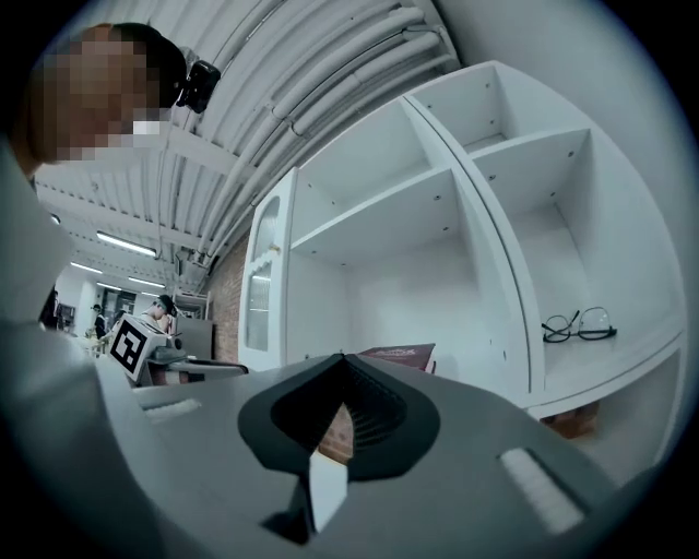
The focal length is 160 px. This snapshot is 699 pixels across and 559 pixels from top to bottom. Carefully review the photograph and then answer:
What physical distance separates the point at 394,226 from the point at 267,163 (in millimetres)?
1190

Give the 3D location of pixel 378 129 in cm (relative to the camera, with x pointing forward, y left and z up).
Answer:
(37.8, -8.2, 42.4)

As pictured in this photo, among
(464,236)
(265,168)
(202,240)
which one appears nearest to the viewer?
(464,236)

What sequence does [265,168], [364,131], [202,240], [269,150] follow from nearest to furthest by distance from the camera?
[364,131] < [265,168] < [269,150] < [202,240]

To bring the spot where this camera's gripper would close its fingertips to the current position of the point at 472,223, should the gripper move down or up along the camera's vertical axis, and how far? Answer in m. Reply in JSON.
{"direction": "up", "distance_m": 0.135}

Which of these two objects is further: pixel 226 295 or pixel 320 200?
pixel 226 295

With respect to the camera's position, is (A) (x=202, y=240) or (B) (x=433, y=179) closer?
(B) (x=433, y=179)

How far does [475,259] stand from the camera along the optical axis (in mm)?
275

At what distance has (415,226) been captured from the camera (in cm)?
34.9

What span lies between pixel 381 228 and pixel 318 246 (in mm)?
161

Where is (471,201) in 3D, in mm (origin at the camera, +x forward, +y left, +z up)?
(177, -160, 99)

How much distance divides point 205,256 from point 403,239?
10.084 ft

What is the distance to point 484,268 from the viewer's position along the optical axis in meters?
0.220

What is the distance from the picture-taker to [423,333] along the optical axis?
392 millimetres

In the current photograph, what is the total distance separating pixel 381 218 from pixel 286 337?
32.5 cm

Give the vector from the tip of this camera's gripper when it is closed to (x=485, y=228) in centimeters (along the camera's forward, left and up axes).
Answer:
(5.6, -17.1, 11.1)

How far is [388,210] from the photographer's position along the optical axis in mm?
294

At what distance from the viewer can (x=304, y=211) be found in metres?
0.488

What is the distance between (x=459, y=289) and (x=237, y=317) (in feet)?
5.733

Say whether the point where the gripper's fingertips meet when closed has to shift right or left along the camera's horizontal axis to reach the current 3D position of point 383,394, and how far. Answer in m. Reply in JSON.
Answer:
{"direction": "right", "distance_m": 0.022}

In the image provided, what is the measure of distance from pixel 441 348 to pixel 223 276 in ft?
9.027

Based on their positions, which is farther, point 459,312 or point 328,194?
point 328,194

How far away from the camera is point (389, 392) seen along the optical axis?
2.43 inches

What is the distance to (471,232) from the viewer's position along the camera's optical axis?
23.9cm

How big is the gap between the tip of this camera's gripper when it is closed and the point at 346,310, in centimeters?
43.5

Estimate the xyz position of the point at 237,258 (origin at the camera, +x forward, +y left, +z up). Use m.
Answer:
(1.786, 1.369, 0.229)

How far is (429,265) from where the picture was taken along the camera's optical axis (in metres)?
0.418
